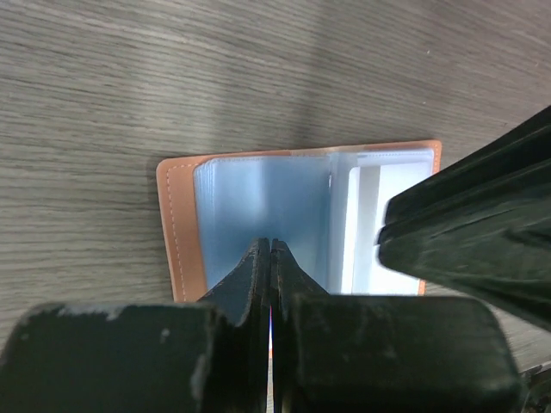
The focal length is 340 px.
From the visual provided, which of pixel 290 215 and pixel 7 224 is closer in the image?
pixel 7 224

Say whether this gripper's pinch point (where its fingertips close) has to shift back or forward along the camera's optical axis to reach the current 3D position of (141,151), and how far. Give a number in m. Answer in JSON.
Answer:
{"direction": "back", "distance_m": 0.025}

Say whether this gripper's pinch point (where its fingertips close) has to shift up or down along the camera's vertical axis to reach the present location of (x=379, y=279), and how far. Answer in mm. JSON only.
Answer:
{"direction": "down", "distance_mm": 19}

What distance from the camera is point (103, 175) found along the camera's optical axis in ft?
0.393

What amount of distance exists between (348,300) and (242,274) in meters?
0.071

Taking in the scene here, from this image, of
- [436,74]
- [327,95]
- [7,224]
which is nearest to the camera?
[7,224]

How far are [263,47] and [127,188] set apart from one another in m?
0.077

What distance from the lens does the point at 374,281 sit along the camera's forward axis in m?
0.178

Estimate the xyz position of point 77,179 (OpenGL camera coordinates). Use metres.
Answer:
(-0.069, 0.010, -0.116)

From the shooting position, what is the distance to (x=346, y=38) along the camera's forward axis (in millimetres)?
152

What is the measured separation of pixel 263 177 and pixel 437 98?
0.378 feet

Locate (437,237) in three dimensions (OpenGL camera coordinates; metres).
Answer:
(0.043, -0.008, -0.090)

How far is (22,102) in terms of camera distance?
104mm

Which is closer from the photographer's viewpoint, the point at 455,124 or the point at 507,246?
the point at 507,246

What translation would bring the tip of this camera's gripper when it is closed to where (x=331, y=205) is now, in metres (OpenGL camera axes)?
(0.030, 0.020, -0.013)

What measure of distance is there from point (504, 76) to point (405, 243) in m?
0.183

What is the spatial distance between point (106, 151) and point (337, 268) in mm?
113

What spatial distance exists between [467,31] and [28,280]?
9.42 inches

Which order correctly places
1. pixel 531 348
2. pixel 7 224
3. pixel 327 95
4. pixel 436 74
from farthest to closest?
pixel 531 348, pixel 436 74, pixel 327 95, pixel 7 224

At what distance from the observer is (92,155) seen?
0.117 metres

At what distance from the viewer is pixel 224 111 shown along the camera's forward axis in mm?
134

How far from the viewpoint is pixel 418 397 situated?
2.9 centimetres

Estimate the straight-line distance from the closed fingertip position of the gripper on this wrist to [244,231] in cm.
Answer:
1.3

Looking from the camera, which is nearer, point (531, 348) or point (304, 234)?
point (304, 234)

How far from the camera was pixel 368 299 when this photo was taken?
3.5 centimetres

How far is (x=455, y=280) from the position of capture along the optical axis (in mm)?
96

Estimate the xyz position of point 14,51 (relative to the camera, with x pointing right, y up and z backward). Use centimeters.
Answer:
(-7.9, 4.7, -10.1)
